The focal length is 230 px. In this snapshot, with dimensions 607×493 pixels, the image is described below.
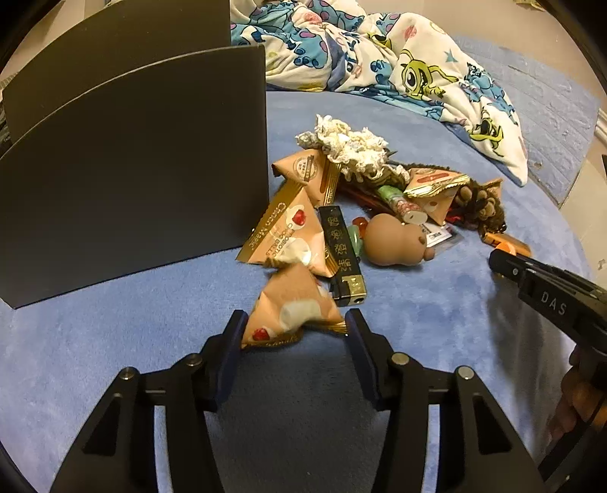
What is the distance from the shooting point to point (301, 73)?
46.2 centimetres

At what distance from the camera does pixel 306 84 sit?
490 mm

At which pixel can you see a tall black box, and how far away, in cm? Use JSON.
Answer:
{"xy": [133, 178], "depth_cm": 9.2}

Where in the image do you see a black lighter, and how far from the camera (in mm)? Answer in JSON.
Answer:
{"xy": [342, 258], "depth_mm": 145}

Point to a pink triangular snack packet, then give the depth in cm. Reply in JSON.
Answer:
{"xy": [292, 309], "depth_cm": 10.7}

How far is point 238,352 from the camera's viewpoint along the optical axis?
0.094m

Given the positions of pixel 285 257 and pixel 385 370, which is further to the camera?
pixel 285 257

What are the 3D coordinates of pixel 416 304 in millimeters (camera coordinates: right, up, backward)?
(77, -33, -133)

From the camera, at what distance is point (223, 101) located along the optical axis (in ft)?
0.277

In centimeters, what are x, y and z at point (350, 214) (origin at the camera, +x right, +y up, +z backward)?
(4.3, 3.2, -18.4)

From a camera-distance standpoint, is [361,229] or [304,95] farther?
[304,95]

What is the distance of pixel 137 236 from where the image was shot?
118 mm

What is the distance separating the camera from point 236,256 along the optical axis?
0.495 ft

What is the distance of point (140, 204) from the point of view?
10.4cm

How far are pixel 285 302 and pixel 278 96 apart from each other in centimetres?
50.9

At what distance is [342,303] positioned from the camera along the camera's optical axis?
132 mm

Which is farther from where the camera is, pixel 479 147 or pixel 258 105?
pixel 479 147

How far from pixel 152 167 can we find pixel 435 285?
186 millimetres

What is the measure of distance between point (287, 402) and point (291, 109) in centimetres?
43.2

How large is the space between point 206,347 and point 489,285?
0.201 m
